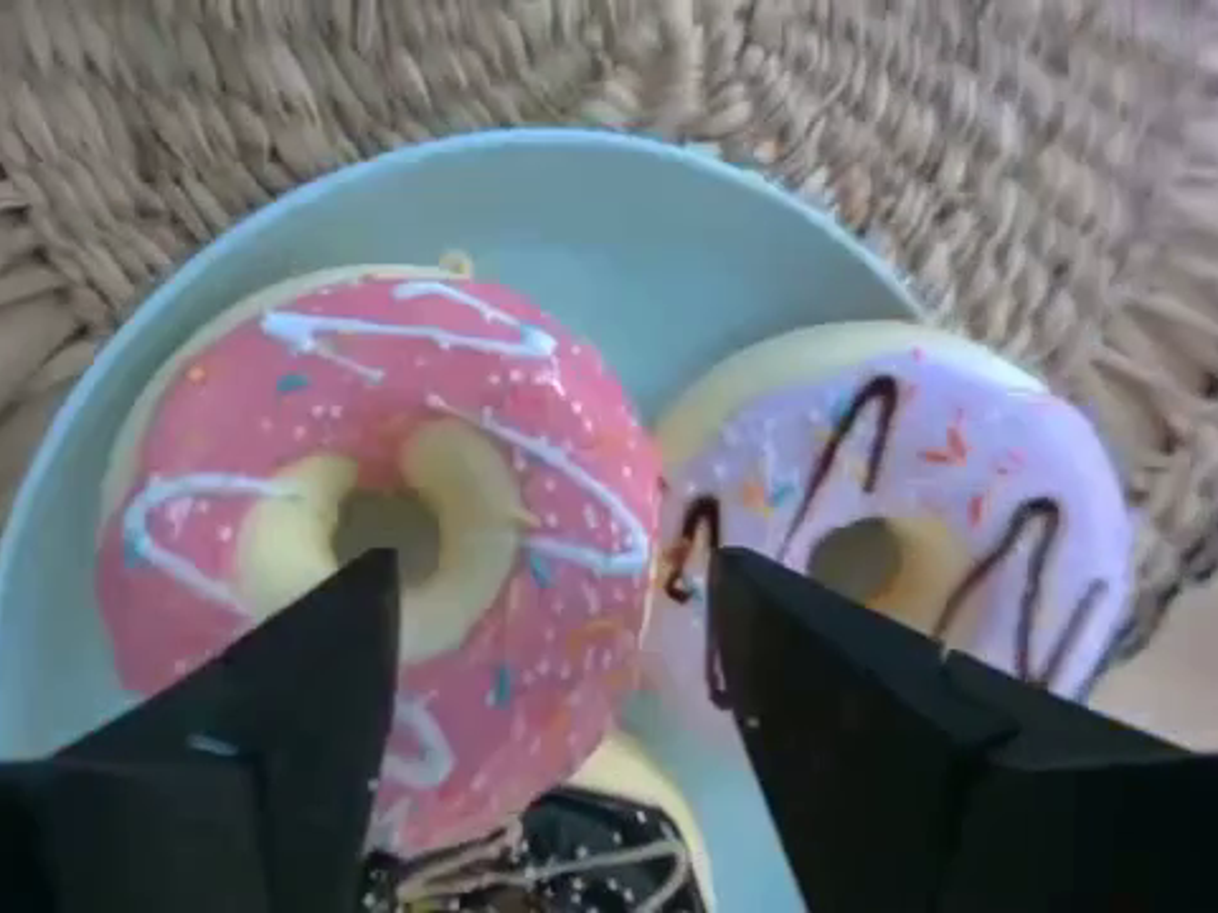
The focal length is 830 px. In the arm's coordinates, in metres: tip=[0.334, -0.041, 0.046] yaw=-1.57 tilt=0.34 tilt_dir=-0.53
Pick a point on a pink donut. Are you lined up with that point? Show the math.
Pink donut: at (541, 604)
Spot straight below the gripper: (570, 588)
Gap right in the picture ≈ -0.004 m
Gap up in the picture ≈ -0.002 m
Picture right, in the arm's axes = (cos(yaw), sin(yaw)) = (cos(-1.57), sin(-1.57)) = (0.001, -1.000)
Picture up, in the arm's axes = (-sin(yaw), cos(yaw)) = (1.000, 0.001)
Move = gap right · picture right + gap up · picture up = -0.004 · (0.001, -1.000) + (-0.002) · (1.000, 0.001) = (-0.002, 0.004) m
Target = tip + move = (0.334, -0.041) + (-0.002, 0.004) = (0.332, -0.037) m
Distance to move = √((-0.002)² + 0.004²) = 0.004 m
Lined up (within 0.02 m)? 0.004 < 0.02, so yes
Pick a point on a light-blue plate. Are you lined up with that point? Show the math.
Light-blue plate: at (46, 647)
Spot straight below the gripper: (570, 588)
Gap right in the picture ≈ -0.076 m
Gap up in the picture ≈ -0.013 m
Picture right, in the arm's axes = (cos(yaw), sin(yaw)) = (cos(-1.57), sin(-1.57)) = (0.001, -1.000)
Picture up, in the arm's axes = (-sin(yaw), cos(yaw)) = (1.000, 0.001)
Move = gap right · picture right + gap up · picture up = -0.076 · (0.001, -1.000) + (-0.013) · (1.000, 0.001) = (-0.013, 0.076) m
Target = tip + move = (0.334, -0.041) + (-0.013, 0.076) = (0.321, 0.035) m
Distance to move = √((-0.013)² + 0.076²) = 0.077 m
Lined up (within 0.02 m)? 0.077 ≥ 0.02, so no
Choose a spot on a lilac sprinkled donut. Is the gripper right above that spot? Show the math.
Lilac sprinkled donut: at (907, 549)
Spot straight below the gripper: (570, 588)
Gap right in the picture ≈ 0.062 m
Gap up in the picture ≈ 0.001 m
Picture right, in the arm's axes = (cos(yaw), sin(yaw)) = (cos(-1.57), sin(-1.57)) = (0.001, -1.000)
Picture up, in the arm's axes = (-sin(yaw), cos(yaw)) = (1.000, 0.001)
Move = gap right · picture right + gap up · picture up = 0.062 · (0.001, -1.000) + 0.001 · (1.000, 0.001) = (0.001, -0.062) m
Target = tip + move = (0.334, -0.041) + (0.001, -0.062) = (0.335, -0.103) m
Distance to move = √(0.001² + (-0.062)²) = 0.062 m
Lined up (within 0.02 m)? 0.062 ≥ 0.02, so no
